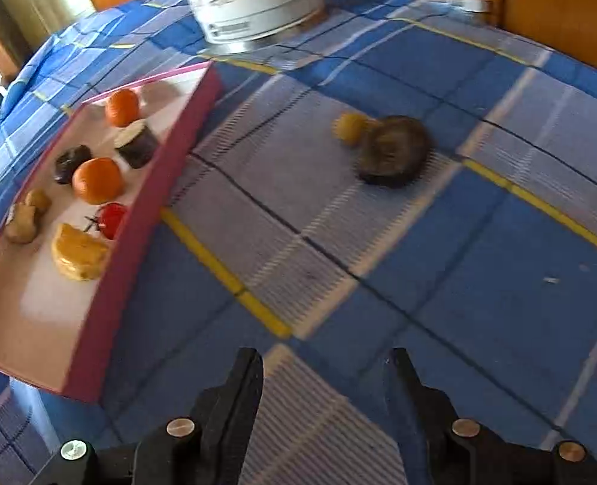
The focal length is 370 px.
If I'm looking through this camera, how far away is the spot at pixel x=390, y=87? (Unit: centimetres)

~26.8 centimetres

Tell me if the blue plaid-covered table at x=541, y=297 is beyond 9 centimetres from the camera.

yes

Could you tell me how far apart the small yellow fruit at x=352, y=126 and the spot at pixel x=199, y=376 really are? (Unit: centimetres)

~17.4 centimetres

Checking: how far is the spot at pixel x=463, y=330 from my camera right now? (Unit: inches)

~6.4 inches

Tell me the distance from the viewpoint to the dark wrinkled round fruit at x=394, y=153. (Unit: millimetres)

~201 millimetres

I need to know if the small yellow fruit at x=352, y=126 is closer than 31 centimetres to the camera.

yes

